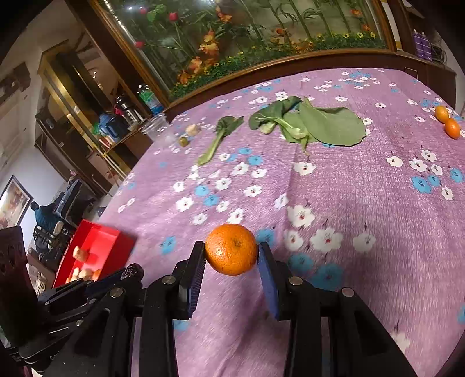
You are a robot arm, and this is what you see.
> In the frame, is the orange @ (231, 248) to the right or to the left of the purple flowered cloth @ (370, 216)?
left
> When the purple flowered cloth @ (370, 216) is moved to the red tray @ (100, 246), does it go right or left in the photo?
left
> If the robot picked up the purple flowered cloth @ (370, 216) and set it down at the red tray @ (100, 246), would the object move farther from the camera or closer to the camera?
farther
